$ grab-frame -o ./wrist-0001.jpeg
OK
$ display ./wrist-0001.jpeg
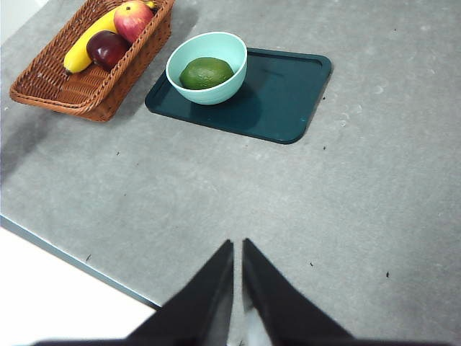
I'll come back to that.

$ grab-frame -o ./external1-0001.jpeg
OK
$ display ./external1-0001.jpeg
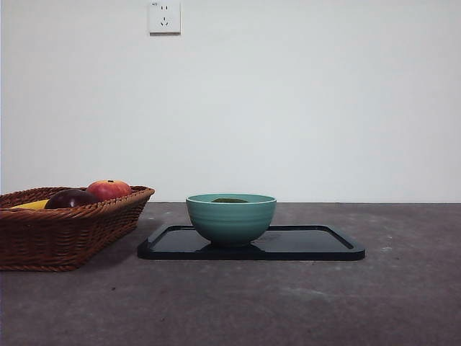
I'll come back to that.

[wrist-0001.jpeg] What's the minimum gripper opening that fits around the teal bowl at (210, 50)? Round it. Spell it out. twelve centimetres
